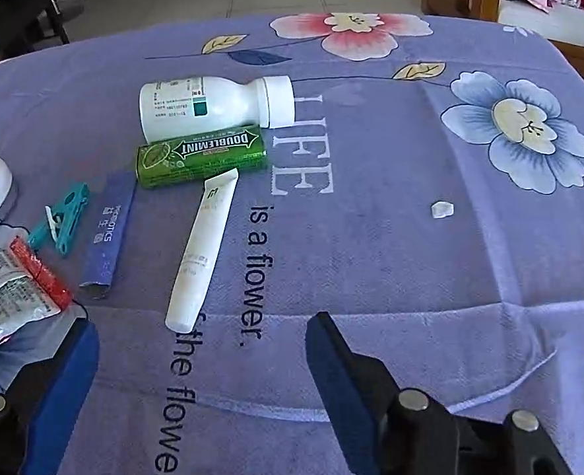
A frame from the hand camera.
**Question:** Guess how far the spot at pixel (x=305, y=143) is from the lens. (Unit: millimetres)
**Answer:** Approximately 261 millimetres.

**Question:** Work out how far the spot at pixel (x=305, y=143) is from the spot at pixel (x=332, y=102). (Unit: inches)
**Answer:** My estimate is 2.0 inches.

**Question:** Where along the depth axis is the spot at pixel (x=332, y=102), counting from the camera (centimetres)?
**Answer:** Somewhere near 28.8 centimetres.

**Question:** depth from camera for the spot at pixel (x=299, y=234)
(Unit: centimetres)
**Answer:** Approximately 21.7 centimetres.

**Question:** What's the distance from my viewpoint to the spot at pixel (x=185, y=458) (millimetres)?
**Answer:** 147 millimetres, roughly.

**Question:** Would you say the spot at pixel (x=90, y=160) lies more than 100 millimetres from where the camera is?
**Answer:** Yes.

